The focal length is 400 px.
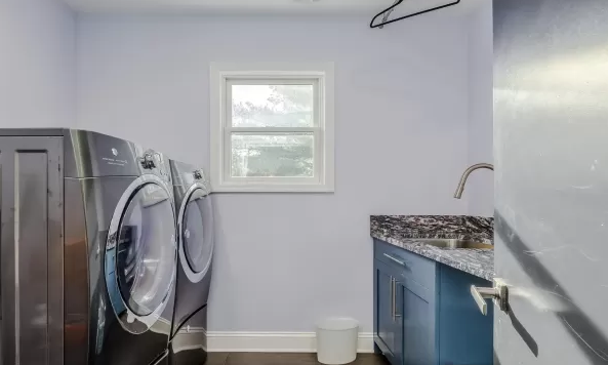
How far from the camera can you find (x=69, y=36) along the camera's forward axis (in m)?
2.71

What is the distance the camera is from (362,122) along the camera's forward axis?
2918mm

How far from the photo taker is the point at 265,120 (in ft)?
9.70

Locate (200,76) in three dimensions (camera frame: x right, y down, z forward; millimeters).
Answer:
(-737, -749, 2858)

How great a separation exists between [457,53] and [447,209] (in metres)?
1.10

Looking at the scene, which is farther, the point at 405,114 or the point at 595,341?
the point at 405,114

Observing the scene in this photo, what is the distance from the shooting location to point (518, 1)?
0.83 m

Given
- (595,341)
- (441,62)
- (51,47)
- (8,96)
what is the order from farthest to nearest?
(441,62) > (51,47) > (8,96) > (595,341)

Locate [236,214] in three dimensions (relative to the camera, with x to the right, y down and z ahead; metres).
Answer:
(-0.48, 0.23, 2.83)

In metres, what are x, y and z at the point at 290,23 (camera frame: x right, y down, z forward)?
(-0.10, -1.12, 2.91)

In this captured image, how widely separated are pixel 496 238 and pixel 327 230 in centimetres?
197

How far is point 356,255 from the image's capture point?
2873mm

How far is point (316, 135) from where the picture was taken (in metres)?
2.94

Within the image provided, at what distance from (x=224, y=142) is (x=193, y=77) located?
1.64ft

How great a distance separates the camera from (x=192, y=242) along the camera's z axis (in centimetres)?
226

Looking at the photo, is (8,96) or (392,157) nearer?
(8,96)

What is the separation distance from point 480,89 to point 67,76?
109 inches

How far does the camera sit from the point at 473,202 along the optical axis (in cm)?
285

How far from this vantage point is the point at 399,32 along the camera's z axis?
2951 millimetres

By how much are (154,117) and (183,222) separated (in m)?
1.08

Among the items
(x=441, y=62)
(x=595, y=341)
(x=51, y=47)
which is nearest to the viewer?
(x=595, y=341)

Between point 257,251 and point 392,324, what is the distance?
3.34 feet

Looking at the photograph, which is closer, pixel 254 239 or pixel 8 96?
pixel 8 96
